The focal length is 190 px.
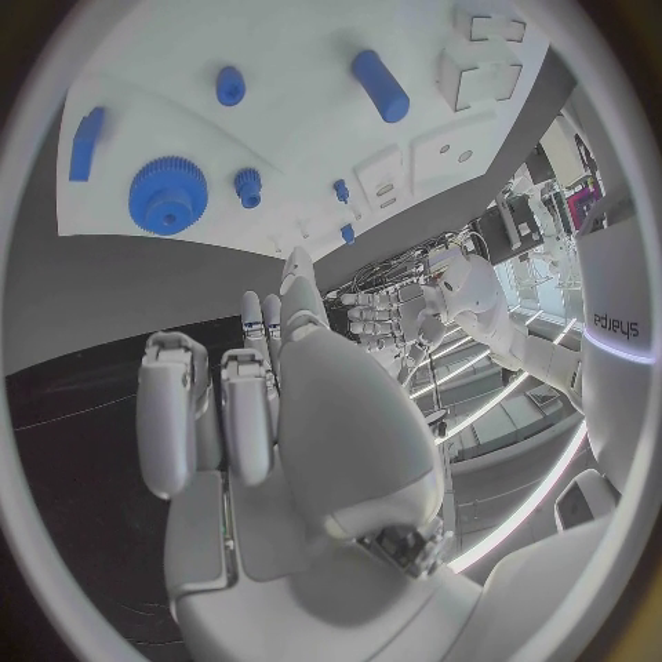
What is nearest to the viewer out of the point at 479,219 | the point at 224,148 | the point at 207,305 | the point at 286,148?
the point at 224,148

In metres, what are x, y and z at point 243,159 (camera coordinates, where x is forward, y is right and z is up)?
(0.109, -0.061, 0.104)

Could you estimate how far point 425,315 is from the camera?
30.5 cm

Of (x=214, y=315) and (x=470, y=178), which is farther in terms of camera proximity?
(x=214, y=315)

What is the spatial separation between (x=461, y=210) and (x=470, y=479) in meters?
3.499

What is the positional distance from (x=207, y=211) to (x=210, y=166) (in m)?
0.046

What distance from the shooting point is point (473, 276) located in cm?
24.8

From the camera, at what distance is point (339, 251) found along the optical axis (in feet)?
1.315

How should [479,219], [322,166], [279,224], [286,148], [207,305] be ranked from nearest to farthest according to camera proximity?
[286,148] < [322,166] < [279,224] < [207,305] < [479,219]

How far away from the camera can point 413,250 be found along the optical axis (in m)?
0.613

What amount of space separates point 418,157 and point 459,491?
11.752 feet

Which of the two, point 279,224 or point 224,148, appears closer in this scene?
point 224,148

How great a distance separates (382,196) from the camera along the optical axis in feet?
0.717

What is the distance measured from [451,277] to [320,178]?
0.243 m

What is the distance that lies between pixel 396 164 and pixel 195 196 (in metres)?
0.196

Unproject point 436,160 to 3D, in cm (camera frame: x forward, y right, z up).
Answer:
(16.6, 13.6, 16.7)

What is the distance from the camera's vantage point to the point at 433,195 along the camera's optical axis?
0.865ft

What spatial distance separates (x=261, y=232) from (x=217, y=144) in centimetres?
12.4

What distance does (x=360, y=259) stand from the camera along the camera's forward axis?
53.7cm

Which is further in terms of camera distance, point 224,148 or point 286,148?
point 286,148

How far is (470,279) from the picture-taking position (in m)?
0.250

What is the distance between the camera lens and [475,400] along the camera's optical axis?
3.427 meters

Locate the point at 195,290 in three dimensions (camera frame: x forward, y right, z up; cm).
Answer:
(26.4, -21.7, 5.5)
